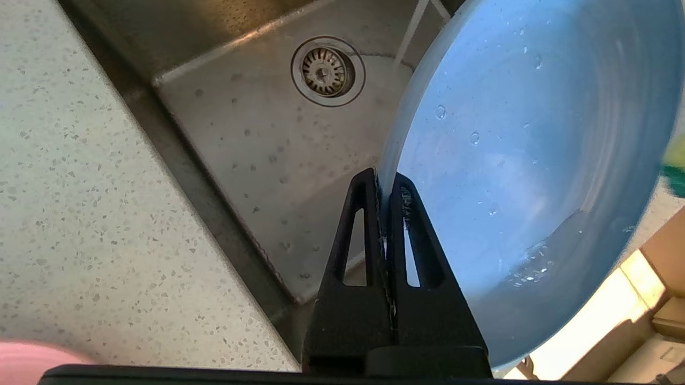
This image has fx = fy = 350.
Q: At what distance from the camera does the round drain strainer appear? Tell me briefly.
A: The depth is 0.545 metres.
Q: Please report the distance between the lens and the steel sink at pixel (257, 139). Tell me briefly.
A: I'd say 0.495 metres.
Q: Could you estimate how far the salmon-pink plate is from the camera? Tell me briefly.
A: Approximately 0.224 metres.
